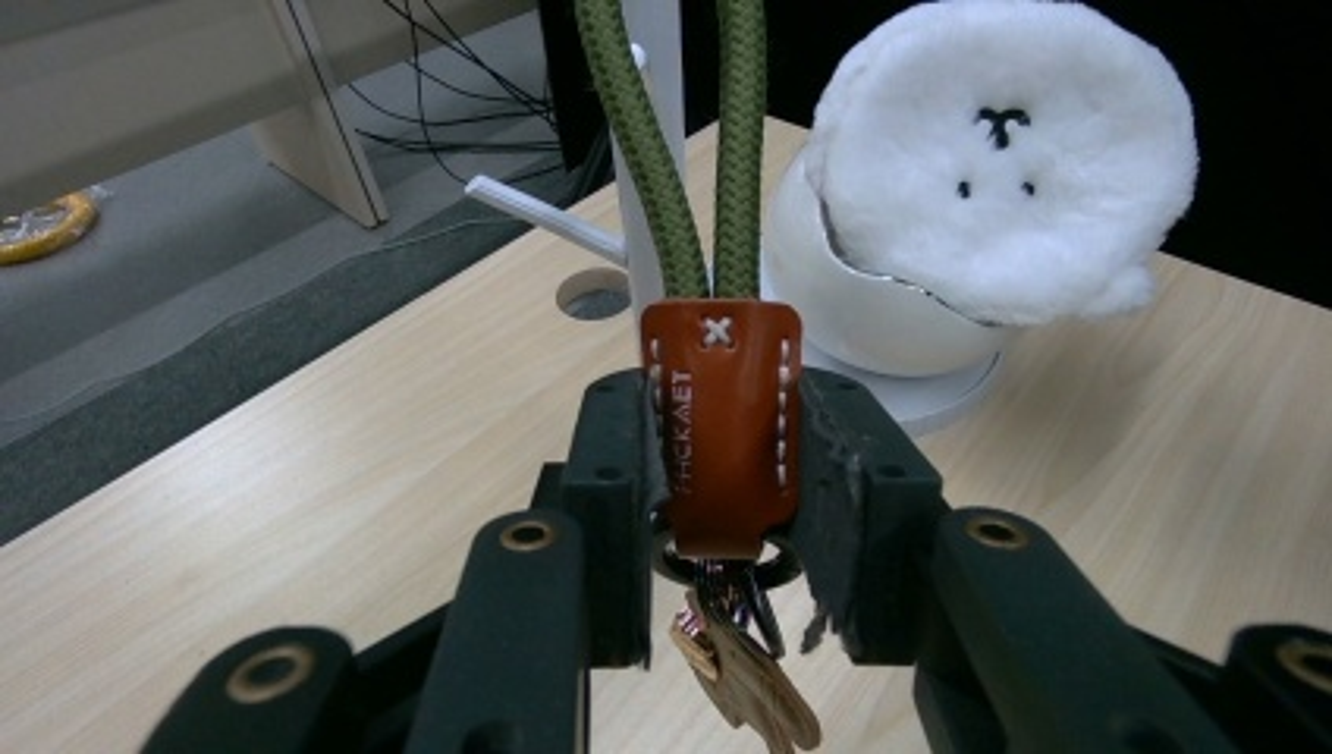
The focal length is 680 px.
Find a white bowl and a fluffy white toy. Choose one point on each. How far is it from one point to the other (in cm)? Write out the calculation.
White bowl: pixel (881, 325), depth ≈ 28.5 cm
Fluffy white toy: pixel (1000, 152), depth ≈ 26.7 cm
Gap across the image ≈ 7.9 cm
Depth gap = 28.5 − 26.7 = 1.8 cm
Distance = √(gap across the image² + depth gap²) = √(7.9² + 1.8²) = 8.1 cm
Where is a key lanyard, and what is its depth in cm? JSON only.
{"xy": [717, 337], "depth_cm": 8.6}
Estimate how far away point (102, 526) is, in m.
0.319
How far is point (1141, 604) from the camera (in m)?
0.268
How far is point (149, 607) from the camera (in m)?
0.290
